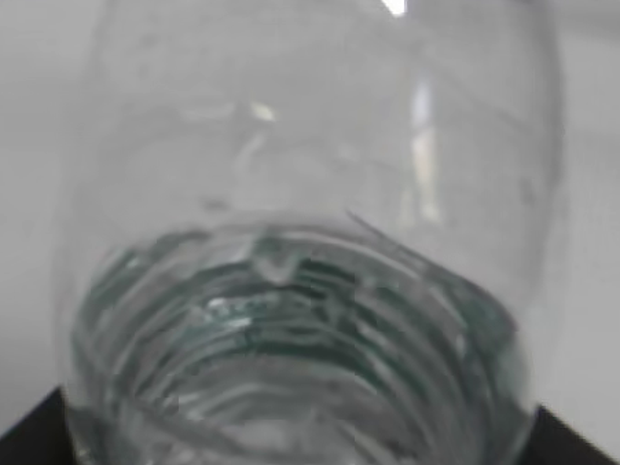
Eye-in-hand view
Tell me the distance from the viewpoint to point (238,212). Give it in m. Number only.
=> 0.278
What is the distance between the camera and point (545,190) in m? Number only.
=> 0.313
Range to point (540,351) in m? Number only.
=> 0.231
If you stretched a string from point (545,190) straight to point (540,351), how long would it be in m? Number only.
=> 0.105
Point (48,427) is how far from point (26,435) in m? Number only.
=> 0.003
